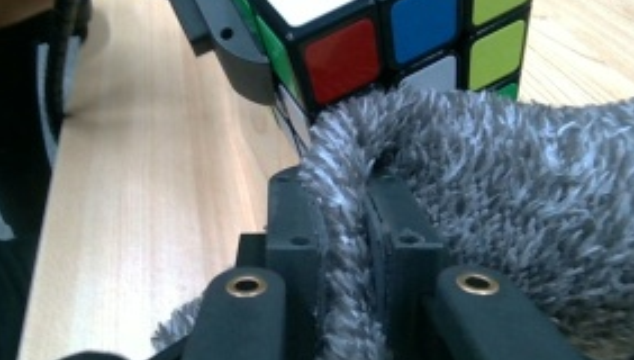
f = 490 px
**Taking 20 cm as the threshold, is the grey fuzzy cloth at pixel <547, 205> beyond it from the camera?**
No.

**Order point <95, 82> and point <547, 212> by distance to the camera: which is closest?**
Point <547, 212> is nearer.

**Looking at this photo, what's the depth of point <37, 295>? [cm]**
It's about 22.1 cm away.

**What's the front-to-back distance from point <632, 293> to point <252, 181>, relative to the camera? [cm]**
Depth difference is 16.5 cm.

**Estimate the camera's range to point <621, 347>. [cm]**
It's roughly 11.1 cm from the lens.

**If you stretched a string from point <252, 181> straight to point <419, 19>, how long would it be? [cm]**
~17.9 cm

